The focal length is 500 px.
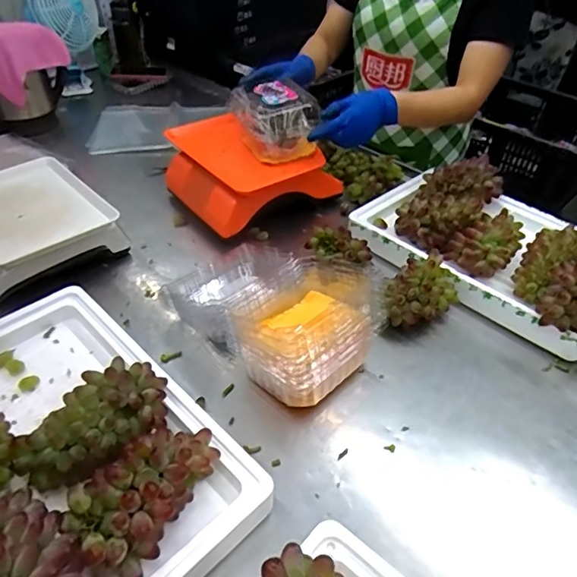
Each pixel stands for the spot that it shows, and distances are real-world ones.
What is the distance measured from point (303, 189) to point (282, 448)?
520 mm

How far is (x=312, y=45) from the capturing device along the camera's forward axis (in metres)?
1.12

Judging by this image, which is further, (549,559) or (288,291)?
(288,291)

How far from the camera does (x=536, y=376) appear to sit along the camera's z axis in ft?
2.34

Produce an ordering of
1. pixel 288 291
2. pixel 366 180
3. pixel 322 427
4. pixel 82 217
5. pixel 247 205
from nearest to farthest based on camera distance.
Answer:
pixel 322 427 < pixel 288 291 < pixel 82 217 < pixel 247 205 < pixel 366 180

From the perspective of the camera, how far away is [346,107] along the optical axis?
0.87 metres

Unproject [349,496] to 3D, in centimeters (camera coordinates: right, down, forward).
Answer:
(7.0, 23.9, 57.4)

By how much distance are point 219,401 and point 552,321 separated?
0.48 meters

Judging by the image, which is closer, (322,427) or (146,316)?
(322,427)

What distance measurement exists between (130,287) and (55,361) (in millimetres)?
195

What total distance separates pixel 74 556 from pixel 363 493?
0.31m

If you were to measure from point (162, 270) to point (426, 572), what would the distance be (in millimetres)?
600

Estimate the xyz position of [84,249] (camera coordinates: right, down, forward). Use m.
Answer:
(-0.334, -0.064, 0.816)

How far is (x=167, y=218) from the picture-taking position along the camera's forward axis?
0.97 meters

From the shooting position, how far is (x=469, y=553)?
0.53 meters

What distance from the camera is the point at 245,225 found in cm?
92.3

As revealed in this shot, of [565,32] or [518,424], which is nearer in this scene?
[518,424]

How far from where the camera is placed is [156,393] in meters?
0.56

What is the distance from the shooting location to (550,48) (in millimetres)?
2004

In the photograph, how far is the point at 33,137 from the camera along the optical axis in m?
1.18

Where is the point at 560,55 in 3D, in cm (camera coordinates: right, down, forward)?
(110.1, -94.2, 201.4)

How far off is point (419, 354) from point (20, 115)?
1.04 meters

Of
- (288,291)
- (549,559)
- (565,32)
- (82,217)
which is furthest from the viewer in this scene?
(565,32)
